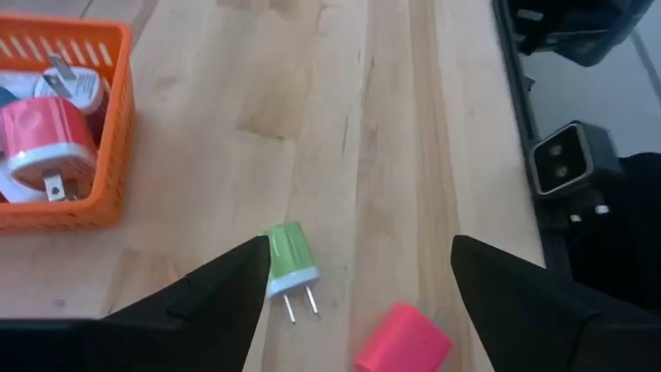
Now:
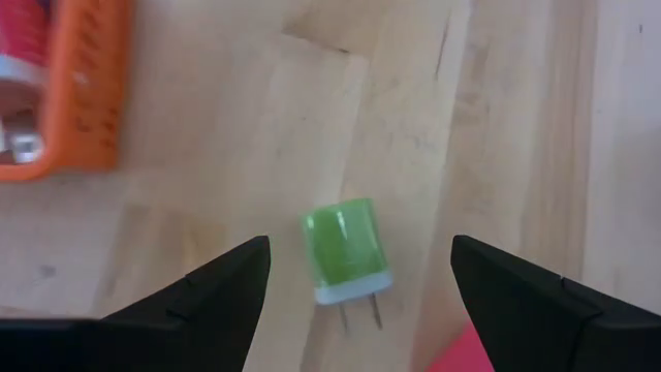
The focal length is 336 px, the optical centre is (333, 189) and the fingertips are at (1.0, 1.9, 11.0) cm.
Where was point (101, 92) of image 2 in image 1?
[116, 167]
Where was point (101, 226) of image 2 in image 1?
[103, 267]
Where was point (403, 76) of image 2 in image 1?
[321, 151]
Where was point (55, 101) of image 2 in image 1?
[100, 166]
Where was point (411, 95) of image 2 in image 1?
[327, 162]
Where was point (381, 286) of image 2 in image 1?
[312, 277]
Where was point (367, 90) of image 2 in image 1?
[297, 161]
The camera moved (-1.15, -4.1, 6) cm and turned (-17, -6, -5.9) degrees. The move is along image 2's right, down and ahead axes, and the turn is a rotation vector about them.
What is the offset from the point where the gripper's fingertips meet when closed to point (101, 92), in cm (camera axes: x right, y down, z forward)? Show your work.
Match in image 1: (116, 167)
Lens distortion: small
With the camera's turn undone = (116, 167) rotated by (17, 6, 5.9) degrees = (158, 45)
Shift in x = 158 - 101 = 57 px
Pixels from centre = 158 - 333 = -175 px
Depth = (focal length × move right - pixels from centre × move ahead) / shift = (336 × (-1.15) - (-175) × 6) / 57 = (-386.4 - (-1050)) / 57 = 663.6 / 57 = 11.6 cm
Right of the camera = (x - centre x) × depth / focal length = (101 - 333) × 11.6 / 336 = -8.0 cm
Down from the camera = (y - centre y) × depth / focal length = (92 - 189) × 11.6 / 336 = -3.3 cm
Offset = (right, down, depth) - fingertips = (-8.0, -3.3, 11.6) - (1.0, 1.9, 11.0) = (-9.0, -5.2, 0.6) cm
Between the fingers? no
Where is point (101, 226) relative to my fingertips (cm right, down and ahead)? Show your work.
Match in image 1: (103, 267)
Lens distortion: small
With the camera's turn undone = (103, 267) rotated by (17, 6, 5.9) degrees = (153, 144)
Shift in y = 144 - 226 = -82 px
Pixels from centre = 144 - 189 = -45 px
Depth = (focal length × move down - pixels from centre × move ahead) / shift = (336 × (-4.1) - (-45) × 6) / (-82) = (-1377.6 - (-270)) / (-82) = -1107.6 / (-82) = 13.5 cm
Right of the camera = (x - centre x) × depth / focal length = (101 - 333) × 13.5 / 336 = -9.3 cm
Down from the camera = (y - centre y) × depth / focal length = (226 - 189) × 13.5 / 336 = 1.5 cm
Offset = (right, down, depth) - fingertips = (-9.3, 1.5, 13.5) - (1.0, 1.9, 11.0) = (-10.3, -0.4, 2.5) cm
Between the fingers? no
